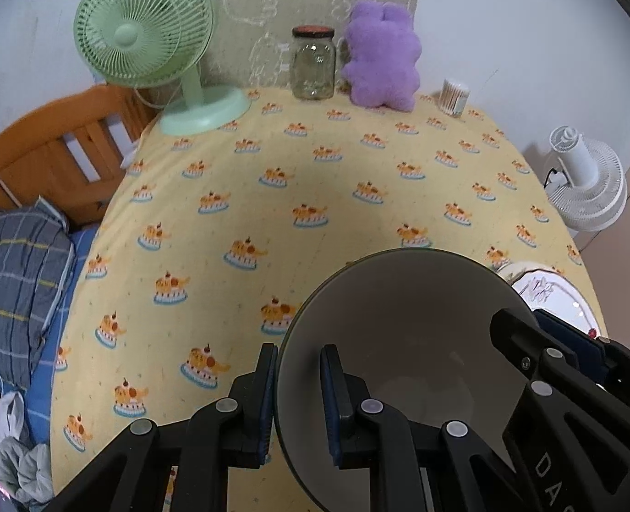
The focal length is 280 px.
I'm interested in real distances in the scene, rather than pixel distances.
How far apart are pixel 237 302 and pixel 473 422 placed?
21.1cm

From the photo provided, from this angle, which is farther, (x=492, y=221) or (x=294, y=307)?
(x=492, y=221)

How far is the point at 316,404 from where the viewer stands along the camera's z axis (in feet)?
0.358

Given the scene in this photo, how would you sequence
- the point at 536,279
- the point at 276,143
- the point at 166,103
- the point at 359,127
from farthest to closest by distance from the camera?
1. the point at 166,103
2. the point at 359,127
3. the point at 276,143
4. the point at 536,279

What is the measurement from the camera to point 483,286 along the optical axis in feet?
0.394

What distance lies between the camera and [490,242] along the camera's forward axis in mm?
297

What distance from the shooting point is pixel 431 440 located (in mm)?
63

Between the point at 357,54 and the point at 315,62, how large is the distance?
79 millimetres

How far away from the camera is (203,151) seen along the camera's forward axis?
0.372 metres

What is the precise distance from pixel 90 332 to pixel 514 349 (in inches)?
13.50

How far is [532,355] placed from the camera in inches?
2.96

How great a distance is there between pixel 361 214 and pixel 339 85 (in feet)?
1.201

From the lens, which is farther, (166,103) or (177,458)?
(166,103)

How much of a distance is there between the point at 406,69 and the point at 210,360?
0.513m

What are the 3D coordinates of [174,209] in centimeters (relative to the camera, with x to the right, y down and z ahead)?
(-16.9, -5.9, 30.8)

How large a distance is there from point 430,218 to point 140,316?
332 millimetres

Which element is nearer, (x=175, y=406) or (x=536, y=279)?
(x=175, y=406)

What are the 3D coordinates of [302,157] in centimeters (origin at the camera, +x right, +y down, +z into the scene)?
(-1.5, -13.2, 36.4)

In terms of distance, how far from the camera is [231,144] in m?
0.382

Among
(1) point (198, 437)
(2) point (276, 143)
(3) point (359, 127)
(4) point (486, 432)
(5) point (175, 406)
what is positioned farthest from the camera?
(3) point (359, 127)

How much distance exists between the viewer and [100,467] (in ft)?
0.127

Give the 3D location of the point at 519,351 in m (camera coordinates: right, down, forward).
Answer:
(0.080, 0.035, 0.083)

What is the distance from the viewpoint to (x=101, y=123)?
1.559 ft
